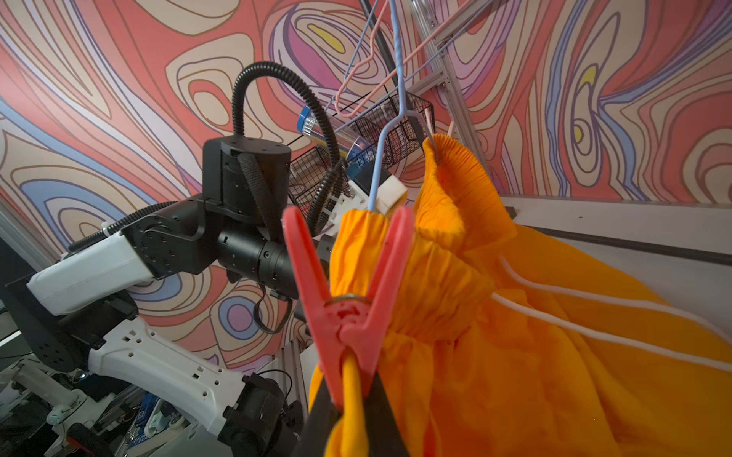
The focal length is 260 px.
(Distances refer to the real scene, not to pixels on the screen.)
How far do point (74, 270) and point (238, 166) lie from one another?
9.49 inches

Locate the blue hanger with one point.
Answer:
[400,75]

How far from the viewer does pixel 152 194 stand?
0.58 metres

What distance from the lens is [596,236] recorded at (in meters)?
0.46

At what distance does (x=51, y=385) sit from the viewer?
2.847ft

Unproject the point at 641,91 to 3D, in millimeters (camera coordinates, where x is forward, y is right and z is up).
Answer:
(431, 486, 216)

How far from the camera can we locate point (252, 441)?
1.156 ft

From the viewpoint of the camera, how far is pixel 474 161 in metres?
0.23

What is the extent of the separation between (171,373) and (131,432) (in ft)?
1.85

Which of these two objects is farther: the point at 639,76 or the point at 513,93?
the point at 513,93

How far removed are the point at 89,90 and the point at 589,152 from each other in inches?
41.12

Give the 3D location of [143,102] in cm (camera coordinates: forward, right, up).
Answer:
(54.7, -44.8, 25.2)

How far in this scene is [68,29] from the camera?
0.49m

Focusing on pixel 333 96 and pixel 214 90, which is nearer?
pixel 214 90

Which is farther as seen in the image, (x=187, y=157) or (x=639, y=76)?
(x=187, y=157)

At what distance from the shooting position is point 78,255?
27.8 cm

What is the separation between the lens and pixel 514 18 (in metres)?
0.54

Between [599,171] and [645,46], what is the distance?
218 millimetres

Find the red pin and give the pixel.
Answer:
(348, 308)
